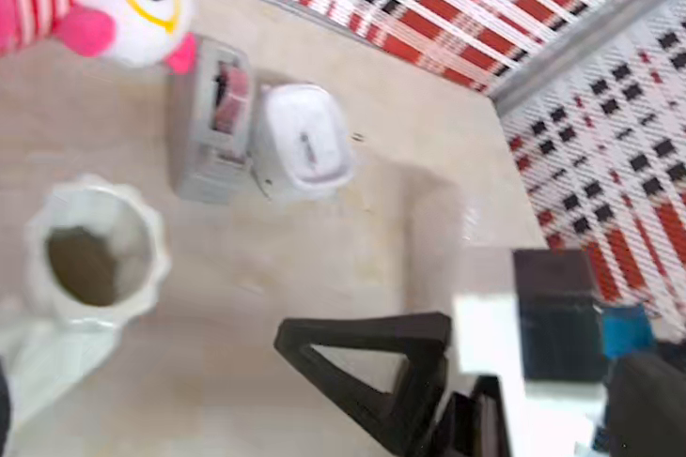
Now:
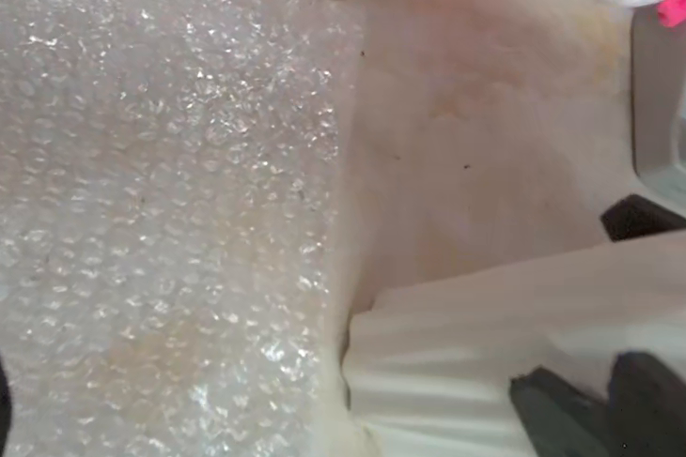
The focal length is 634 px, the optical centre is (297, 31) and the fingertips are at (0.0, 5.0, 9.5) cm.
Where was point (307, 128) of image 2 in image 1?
out of view
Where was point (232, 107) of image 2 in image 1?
out of view
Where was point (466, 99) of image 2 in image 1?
[4, 172]
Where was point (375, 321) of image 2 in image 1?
out of view
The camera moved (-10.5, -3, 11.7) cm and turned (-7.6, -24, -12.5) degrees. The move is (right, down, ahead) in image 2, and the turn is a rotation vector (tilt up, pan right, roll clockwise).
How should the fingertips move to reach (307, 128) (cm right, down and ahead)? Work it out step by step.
Same point in image 1: out of view, so can't triangulate
Depth ≈ 29.4 cm
Right of the camera ≈ 0.5 cm
Down from the camera ≈ 4.2 cm
Offset = (right, down, depth) - fingertips = (0.5, 4.2, 29.4) - (0.0, 5.0, 9.5) = (0.5, -0.8, 19.9) cm
Would closing now pinch that exact spot? no
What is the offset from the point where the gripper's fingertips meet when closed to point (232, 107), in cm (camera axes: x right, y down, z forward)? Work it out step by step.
Same point in image 1: out of view, so can't triangulate
Depth ≈ 28.2 cm
Right of the camera ≈ -2.9 cm
Down from the camera ≈ 3.2 cm
Offset = (right, down, depth) - fingertips = (-2.9, 3.2, 28.2) - (0.0, 5.0, 9.5) = (-2.9, -1.8, 18.7) cm
Would closing now pinch that exact spot? no
